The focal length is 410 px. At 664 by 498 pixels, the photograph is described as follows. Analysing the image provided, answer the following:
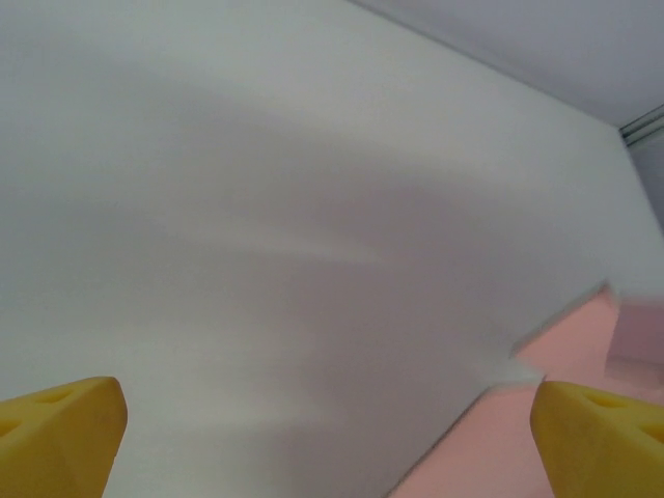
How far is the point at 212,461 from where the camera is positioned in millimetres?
227

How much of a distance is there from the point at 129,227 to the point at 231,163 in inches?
3.59

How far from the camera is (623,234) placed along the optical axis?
62.5 cm

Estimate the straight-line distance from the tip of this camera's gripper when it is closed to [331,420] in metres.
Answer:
0.196

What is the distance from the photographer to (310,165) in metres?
0.346

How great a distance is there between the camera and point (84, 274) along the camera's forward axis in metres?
0.229

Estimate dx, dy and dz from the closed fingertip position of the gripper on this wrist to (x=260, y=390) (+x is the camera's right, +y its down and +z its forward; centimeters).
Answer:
(-4.4, 5.5, 16.3)

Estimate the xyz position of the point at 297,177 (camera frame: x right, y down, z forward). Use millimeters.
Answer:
(-26, -58, 334)

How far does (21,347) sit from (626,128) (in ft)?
3.171

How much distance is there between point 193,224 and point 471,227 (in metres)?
0.290

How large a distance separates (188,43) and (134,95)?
7.6cm

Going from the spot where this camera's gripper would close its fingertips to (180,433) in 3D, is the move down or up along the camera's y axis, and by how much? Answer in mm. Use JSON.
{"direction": "down", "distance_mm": 68}

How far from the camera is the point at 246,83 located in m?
0.344

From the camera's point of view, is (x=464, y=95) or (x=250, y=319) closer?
(x=250, y=319)

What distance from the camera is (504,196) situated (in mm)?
488

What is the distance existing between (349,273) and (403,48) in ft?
1.065

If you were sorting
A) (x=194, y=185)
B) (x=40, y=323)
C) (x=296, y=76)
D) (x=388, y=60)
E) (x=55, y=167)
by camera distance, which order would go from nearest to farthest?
(x=40, y=323), (x=55, y=167), (x=194, y=185), (x=296, y=76), (x=388, y=60)

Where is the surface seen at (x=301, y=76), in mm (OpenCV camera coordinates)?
(-25, -163, 383)

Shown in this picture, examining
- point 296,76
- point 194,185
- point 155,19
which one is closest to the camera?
point 194,185

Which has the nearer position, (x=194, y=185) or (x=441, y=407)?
(x=194, y=185)

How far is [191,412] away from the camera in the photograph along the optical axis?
23.1 cm

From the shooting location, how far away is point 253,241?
292 millimetres

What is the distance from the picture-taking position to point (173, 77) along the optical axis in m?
0.308

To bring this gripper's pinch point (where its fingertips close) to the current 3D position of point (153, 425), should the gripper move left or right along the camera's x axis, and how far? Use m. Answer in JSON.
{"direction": "left", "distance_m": 0.097}

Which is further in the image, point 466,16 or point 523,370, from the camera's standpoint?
point 466,16

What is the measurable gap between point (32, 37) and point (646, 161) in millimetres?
918

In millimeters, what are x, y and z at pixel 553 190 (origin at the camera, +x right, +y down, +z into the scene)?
(312, -81, 559)
